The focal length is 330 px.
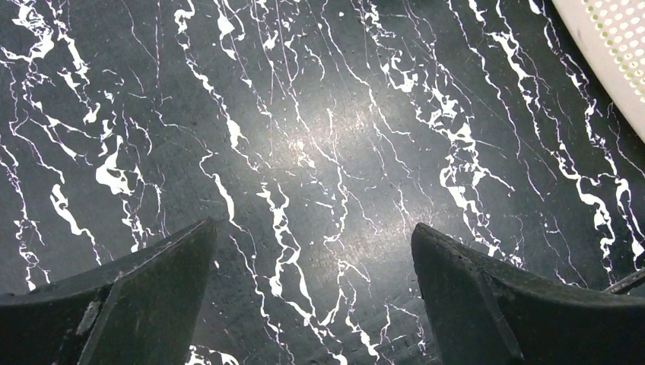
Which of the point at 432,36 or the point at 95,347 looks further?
the point at 432,36

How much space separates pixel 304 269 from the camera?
0.340m

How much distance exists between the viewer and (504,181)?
1.209ft

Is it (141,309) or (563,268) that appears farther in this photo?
(563,268)

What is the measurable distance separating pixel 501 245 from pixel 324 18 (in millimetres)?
316

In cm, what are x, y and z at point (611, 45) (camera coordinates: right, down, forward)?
(30.8, -14.7, 33.9)

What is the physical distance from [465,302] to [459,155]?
0.294 m

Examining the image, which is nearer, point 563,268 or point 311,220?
point 311,220

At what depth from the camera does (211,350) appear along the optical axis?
0.328 metres

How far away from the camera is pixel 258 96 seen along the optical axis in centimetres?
33.6

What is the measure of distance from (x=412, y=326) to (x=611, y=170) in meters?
0.301

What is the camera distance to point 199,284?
0.126 meters

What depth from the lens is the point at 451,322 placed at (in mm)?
109

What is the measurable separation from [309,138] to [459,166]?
168 millimetres

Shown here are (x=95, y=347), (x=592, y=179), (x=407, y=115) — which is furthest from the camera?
(x=592, y=179)

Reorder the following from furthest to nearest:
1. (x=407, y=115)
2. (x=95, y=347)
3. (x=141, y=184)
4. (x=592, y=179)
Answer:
(x=592, y=179) → (x=407, y=115) → (x=141, y=184) → (x=95, y=347)

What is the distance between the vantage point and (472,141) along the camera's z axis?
0.364 meters

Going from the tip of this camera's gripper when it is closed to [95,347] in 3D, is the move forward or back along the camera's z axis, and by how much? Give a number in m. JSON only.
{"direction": "back", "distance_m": 0.085}

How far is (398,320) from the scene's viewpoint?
0.352 m

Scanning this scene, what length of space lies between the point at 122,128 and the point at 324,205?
0.214 m

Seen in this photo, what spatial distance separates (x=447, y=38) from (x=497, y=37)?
60mm

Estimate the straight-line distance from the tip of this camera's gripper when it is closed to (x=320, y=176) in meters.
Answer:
0.196

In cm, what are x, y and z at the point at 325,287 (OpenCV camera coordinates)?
(0.9, 10.6, 34.3)

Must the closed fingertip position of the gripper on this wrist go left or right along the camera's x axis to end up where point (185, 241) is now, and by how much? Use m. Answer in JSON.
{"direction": "left", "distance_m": 0.043}

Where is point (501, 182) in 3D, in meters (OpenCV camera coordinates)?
(0.209, -0.003, 0.368)

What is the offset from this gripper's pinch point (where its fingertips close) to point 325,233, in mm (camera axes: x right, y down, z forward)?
(11, 31, 194)

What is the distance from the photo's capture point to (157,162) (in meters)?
0.323
